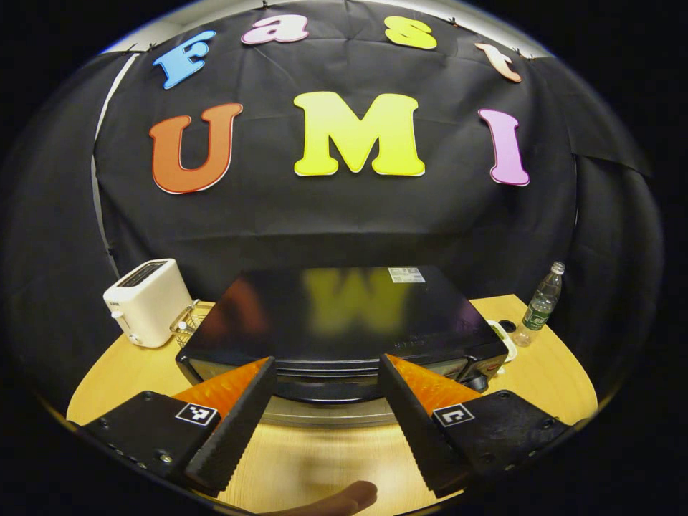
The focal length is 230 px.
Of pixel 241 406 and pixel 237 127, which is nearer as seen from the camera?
pixel 241 406

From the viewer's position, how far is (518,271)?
0.62 m

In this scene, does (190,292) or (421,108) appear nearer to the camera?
(421,108)

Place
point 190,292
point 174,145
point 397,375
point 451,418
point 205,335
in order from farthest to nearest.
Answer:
1. point 190,292
2. point 174,145
3. point 205,335
4. point 397,375
5. point 451,418

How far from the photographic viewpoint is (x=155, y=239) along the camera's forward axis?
0.51 meters

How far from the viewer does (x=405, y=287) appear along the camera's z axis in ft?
0.91

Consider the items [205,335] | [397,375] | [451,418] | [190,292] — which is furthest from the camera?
[190,292]

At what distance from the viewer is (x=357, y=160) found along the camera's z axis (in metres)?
0.51

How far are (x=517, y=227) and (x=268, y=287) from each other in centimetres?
71.8

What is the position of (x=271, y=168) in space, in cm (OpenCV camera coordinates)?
(-17.5, -24.9, 50.1)

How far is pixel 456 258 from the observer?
23.07 inches

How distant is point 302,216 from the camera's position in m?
0.54

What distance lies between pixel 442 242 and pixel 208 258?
2.087 ft

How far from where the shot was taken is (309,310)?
9.08 inches

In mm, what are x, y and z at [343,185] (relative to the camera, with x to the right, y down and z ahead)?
(1, -198, 525)

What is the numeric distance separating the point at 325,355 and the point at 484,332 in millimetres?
154

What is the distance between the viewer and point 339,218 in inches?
21.46

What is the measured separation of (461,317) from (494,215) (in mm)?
501

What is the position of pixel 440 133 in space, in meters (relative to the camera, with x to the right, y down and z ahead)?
(0.259, -0.373, 0.484)

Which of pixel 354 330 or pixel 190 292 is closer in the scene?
pixel 354 330

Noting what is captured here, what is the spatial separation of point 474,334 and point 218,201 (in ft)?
1.99

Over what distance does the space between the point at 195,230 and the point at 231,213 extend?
124 mm

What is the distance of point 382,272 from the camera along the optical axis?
1.040 feet
